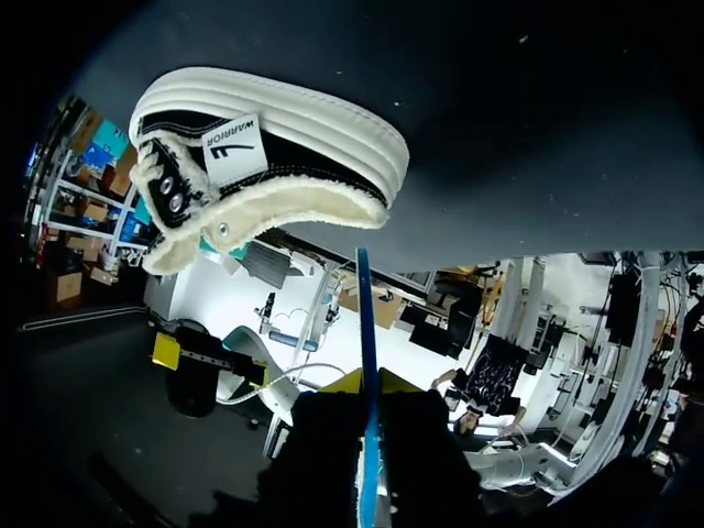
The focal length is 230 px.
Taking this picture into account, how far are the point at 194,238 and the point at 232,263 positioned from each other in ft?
11.616

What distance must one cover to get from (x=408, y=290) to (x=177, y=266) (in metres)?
1.392

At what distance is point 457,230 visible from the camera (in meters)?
0.210

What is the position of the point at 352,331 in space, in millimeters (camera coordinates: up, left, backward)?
(-738, 212, -3278)

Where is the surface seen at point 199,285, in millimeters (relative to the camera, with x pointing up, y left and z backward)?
(-82, 2809, -3135)

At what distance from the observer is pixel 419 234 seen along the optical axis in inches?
10.65

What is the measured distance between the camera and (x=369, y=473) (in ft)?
0.249

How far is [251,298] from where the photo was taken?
330.1 centimetres

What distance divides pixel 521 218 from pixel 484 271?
2.653 metres

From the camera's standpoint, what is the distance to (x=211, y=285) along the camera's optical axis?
317.2 cm

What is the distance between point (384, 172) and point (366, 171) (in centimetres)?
1.1

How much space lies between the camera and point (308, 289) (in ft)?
10.989

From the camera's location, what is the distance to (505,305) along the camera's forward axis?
1663 millimetres

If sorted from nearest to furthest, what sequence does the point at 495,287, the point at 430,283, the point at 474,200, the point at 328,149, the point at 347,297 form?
the point at 328,149
the point at 474,200
the point at 430,283
the point at 347,297
the point at 495,287

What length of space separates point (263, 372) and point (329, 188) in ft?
0.794

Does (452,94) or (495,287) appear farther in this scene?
(495,287)

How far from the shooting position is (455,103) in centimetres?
7.4

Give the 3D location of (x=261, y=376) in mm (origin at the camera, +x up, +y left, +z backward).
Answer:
(-119, 131, -247)

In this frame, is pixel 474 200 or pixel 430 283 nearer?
pixel 474 200

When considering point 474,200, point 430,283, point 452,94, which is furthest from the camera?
point 430,283

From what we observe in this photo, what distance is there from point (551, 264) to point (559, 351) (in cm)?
254.8

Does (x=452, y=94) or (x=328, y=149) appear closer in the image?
(x=452, y=94)

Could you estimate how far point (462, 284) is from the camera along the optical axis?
7.665ft
